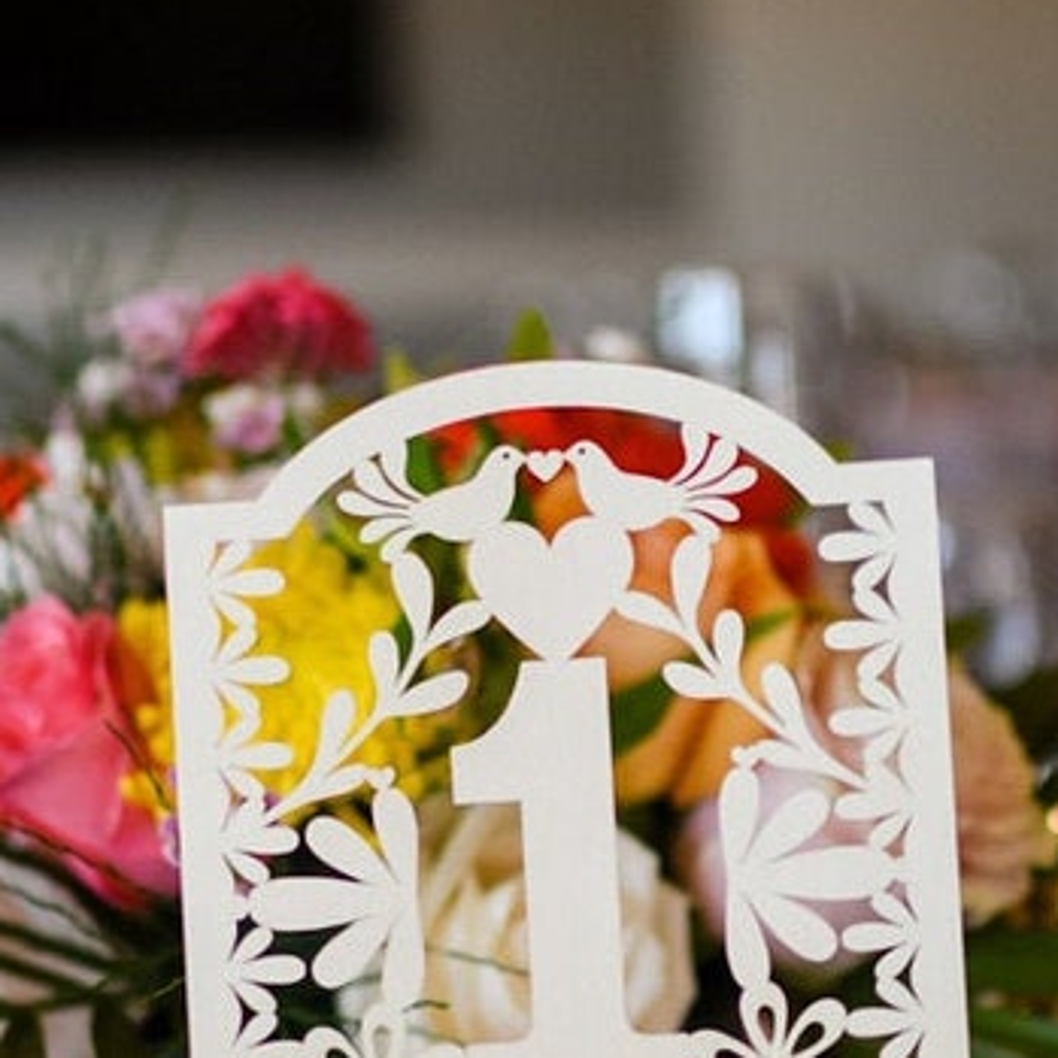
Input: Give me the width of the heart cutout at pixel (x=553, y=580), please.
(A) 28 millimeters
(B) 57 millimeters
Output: A
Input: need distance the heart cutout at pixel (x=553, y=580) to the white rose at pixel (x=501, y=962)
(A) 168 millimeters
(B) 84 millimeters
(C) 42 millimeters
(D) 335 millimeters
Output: B
